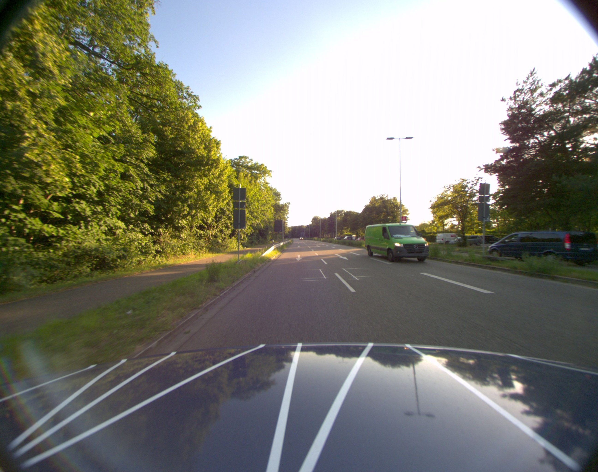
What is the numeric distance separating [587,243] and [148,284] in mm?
19286

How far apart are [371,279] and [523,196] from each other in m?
19.2

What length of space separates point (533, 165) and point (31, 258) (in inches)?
972

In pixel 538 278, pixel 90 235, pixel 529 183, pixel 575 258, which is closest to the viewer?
pixel 538 278

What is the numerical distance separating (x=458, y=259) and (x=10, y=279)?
17191 mm

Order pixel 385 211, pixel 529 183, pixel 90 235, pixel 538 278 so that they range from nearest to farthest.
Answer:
1. pixel 538 278
2. pixel 90 235
3. pixel 529 183
4. pixel 385 211

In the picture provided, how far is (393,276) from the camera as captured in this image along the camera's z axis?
8.54m

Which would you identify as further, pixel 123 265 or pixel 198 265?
pixel 198 265

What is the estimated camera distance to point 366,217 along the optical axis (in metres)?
66.8

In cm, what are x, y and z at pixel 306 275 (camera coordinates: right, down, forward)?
(27, 162, 908)

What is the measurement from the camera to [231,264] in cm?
1055

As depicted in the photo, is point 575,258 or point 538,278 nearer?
point 538,278

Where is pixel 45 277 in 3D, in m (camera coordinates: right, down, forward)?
(-7.89, 1.21, 6.52)

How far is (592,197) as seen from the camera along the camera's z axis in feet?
39.9

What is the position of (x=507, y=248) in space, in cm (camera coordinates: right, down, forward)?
(1375, 70, 1395)

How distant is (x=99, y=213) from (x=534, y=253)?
2216 cm

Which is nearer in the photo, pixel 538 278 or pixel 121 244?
pixel 538 278

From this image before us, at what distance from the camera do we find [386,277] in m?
8.16

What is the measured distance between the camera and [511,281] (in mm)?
7260

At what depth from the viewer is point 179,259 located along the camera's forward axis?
1405cm

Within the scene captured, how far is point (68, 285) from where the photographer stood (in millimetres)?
7042

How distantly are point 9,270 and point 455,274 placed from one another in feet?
46.5

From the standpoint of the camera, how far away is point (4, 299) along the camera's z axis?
5555 mm
